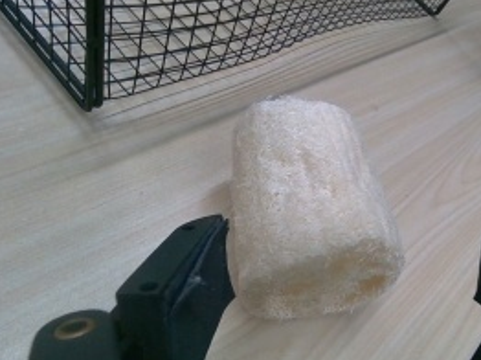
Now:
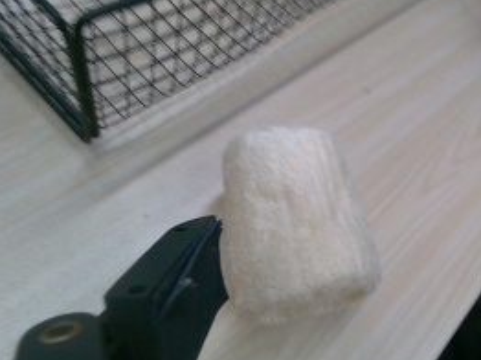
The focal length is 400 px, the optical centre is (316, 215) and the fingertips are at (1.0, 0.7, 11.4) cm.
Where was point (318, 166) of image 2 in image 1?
[338, 135]
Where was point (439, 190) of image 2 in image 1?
[450, 205]
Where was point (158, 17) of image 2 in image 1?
[174, 17]
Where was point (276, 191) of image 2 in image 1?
[293, 155]
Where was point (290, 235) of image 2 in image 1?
[309, 196]
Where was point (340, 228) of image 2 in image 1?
[363, 193]
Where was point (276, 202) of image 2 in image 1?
[293, 166]
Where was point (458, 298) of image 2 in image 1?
[475, 317]
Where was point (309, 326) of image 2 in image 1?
[317, 327]
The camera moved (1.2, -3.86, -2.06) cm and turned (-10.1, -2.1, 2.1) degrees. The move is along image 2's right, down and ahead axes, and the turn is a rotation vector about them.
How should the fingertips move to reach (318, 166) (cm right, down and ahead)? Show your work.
Same point in image 1: (338, 135)
Lens distortion: small
Without the rotation = (338, 135) rotated by (10.1, 2.1, -2.1) degrees = (350, 57)
Disparity in y = 57 − 166 = -109 px
Pixels from centre = 57 − 215 = -158 px
Depth = (focal length × move down − pixels from centre × move ahead) ÷ disparity = (400 × (-3.86) − (-158) × (-2.06)) ÷ (-109) = (-1544 − 325.48) ÷ (-109) = -1869.48 ÷ (-109) = 17.2 cm
Right of the camera = (x − centre x) × depth ÷ focal length = (318 − 316) × 17.2 ÷ 400 = 0.1 cm
Down from the camera = (y − centre y) × depth ÷ focal length = (166 − 215) × 17.2 ÷ 400 = -2.1 cm
Offset = (right, down, depth) − fingertips = (0.1, -2.1, 17.2) − (1.0, 0.7, 11.4) = (-0.9, -2.8, 5.8) cm
Between the fingers? no
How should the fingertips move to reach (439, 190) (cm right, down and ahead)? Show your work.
Same point in image 1: (450, 205)
Lens distortion: small
Without the rotation = (450, 205) rotated by (10.1, 2.1, -2.1) degrees = (468, 127)
Disparity in y = 127 − 190 = -63 px
Pixels from centre = 127 − 215 = -88 px
Depth = (focal length × move down − pixels from centre × move ahead) ÷ disparity = (400 × (-3.86) − (-88) × (-2.06)) ÷ (-63) = (-1544 − 181.28) ÷ (-63) = -1725.28 ÷ (-63) = 27.4 cm
Right of the camera = (x − centre x) × depth ÷ focal length = (439 − 316) × 27.4 ÷ 400 = 8.4 cm
Down from the camera = (y − centre y) × depth ÷ focal length = (190 − 215) × 27.4 ÷ 400 = -1.7 cm
Offset = (right, down, depth) − fingertips = (8.4, -1.7, 27.4) − (1.0, 0.7, 11.4) = (7.4, -2.4, 16.0) cm
Between the fingers? no
